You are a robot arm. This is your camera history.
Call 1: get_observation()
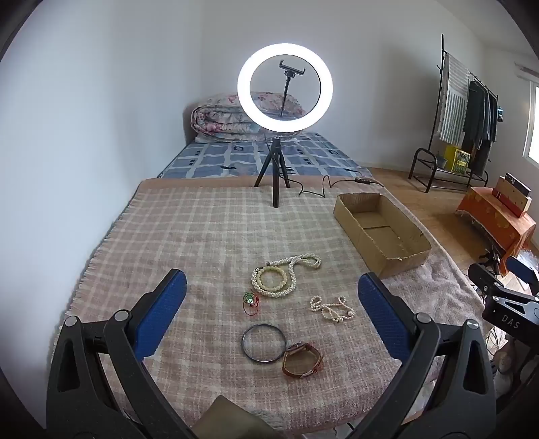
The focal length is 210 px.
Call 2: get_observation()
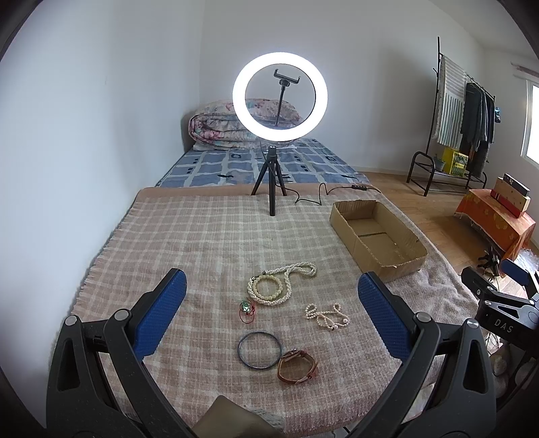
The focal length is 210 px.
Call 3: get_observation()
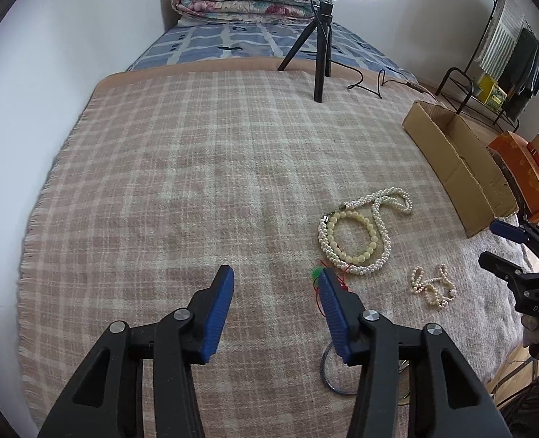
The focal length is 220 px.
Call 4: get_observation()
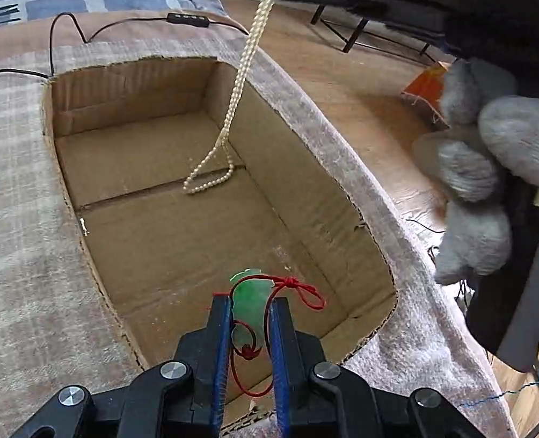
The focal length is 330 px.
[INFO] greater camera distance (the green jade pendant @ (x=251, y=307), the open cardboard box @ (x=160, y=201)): open cardboard box
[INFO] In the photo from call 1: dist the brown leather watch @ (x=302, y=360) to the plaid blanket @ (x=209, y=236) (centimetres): 33.7
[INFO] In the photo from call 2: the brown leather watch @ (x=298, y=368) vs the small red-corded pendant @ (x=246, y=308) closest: brown leather watch
